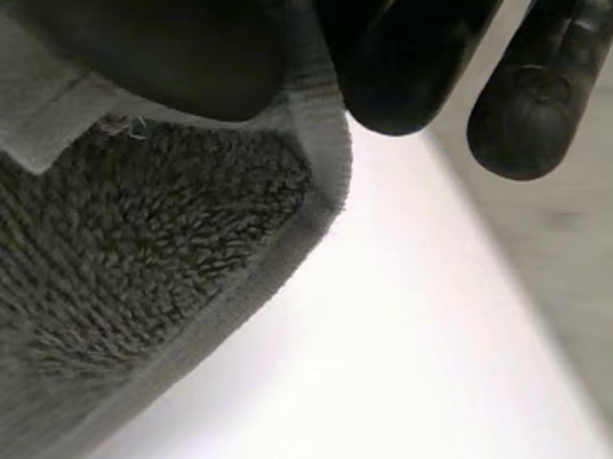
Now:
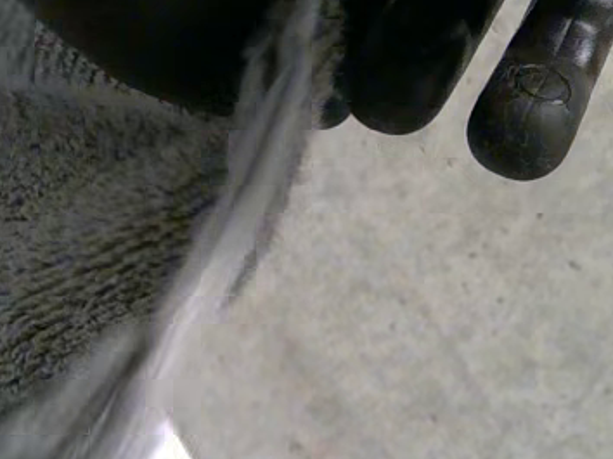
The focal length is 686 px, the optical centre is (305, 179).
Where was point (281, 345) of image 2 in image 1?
out of view
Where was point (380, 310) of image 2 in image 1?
out of view
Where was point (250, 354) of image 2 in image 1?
out of view
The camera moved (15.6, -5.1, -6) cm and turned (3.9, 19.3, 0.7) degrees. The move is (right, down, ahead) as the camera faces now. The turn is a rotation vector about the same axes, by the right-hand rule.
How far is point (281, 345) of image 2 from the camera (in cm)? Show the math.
Match in image 1: out of view, so can't triangulate
Depth ≈ 71.5 cm
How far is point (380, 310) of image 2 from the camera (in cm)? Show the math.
Match in image 1: out of view, so can't triangulate
Depth ≈ 69.1 cm
